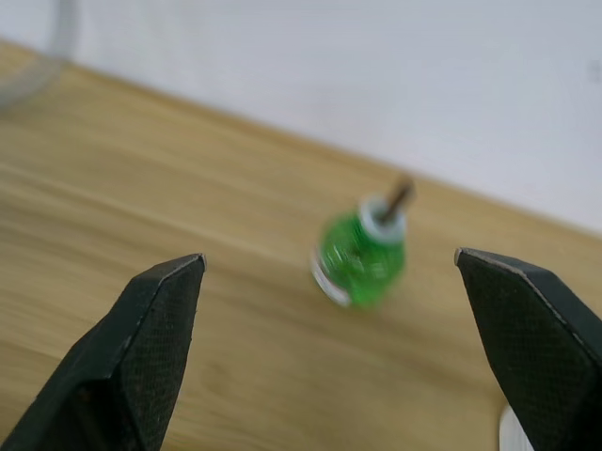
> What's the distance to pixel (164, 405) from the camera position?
Pixel (164, 405) sits 2.8 inches from the camera.
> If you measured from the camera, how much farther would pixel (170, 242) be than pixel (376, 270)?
Pixel (170, 242) is more remote from the camera than pixel (376, 270) by 1.4 inches.
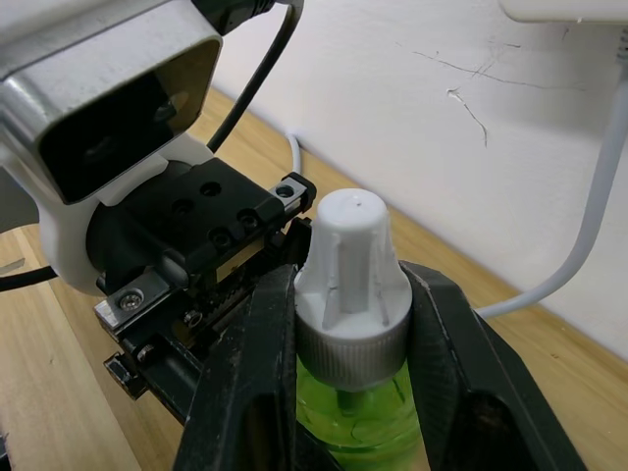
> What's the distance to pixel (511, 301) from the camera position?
Pixel (511, 301) sits 8.9 inches from the camera.
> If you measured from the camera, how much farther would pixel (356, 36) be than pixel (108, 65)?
Pixel (356, 36) is more remote from the camera than pixel (108, 65) by 7.6 inches.
